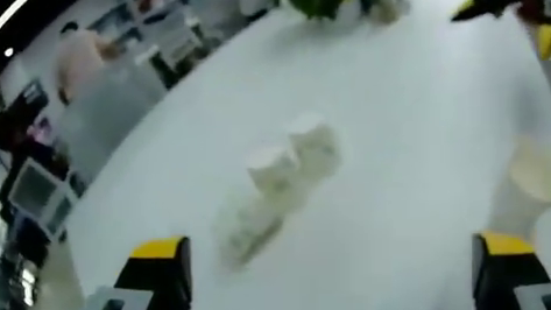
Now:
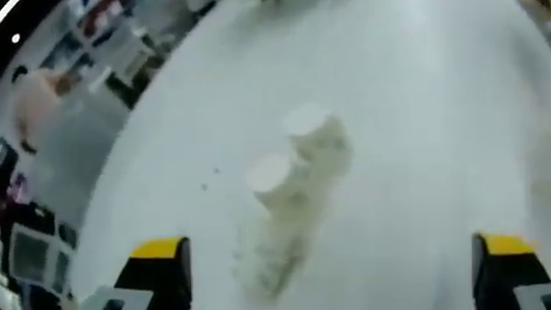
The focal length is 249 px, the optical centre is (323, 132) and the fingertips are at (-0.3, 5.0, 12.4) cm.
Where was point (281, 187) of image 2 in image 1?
[269, 169]
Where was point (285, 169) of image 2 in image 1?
[277, 156]
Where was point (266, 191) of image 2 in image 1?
[257, 169]
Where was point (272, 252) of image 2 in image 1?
[250, 218]
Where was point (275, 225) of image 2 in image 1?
[260, 202]
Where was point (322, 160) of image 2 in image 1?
[309, 159]
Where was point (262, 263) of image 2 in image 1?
[239, 227]
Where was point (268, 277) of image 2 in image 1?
[239, 240]
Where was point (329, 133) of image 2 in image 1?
[319, 138]
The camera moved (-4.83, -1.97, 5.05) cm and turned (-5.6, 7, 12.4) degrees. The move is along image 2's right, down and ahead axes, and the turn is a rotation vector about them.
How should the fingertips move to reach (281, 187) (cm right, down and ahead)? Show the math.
Match in image 1: (269, 169)
Lens distortion: small
With the camera's turn undone = (269, 169) rotated by (5.6, -7, -12.4) degrees = (244, 160)
Parallax in x = 244 - 281 = -37 px
Pixels from centre = 244 - 323 = -79 px
Depth = (focal length * move right - pixels from centre * move ahead) / parallax = (249 * (-4.83) - (-79) * 5.05) / (-37) = (-1202.67 - (-398.95)) / (-37) = -803.72 / (-37) = 21.7 cm
Right of the camera ~ -3.8 cm
Down from the camera ~ 4.9 cm
Offset = (right, down, depth) - fingertips = (-3.8, 4.9, 21.7) - (-0.3, 5.0, 12.4) = (-3.5, -0.1, 9.3) cm
Between the fingers? no
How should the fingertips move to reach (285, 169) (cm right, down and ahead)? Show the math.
Match in image 1: (277, 156)
Lens distortion: small
With the camera's turn undone = (277, 156) rotated by (5.6, -7, -12.4) degrees = (249, 145)
Parallax in x = 249 - 285 = -36 px
Pixels from centre = 249 - 323 = -74 px
Depth = (focal length * move right - pixels from centre * move ahead) / parallax = (249 * (-4.83) - (-74) * 5.05) / (-36) = (-1202.67 - (-373.7)) / (-36) = -828.97 / (-36) = 23.0 cm
Right of the camera = (x - centre x) * depth / focal length = (285 - 323) * 23.0 / 249 = -3.5 cm
Down from the camera = (y - centre y) * depth / focal length = (169 - 132) * 23.0 / 249 = 3.4 cm
Offset = (right, down, depth) - fingertips = (-3.5, 3.4, 23.0) - (-0.3, 5.0, 12.4) = (-3.2, -1.6, 10.6) cm
Between the fingers? no
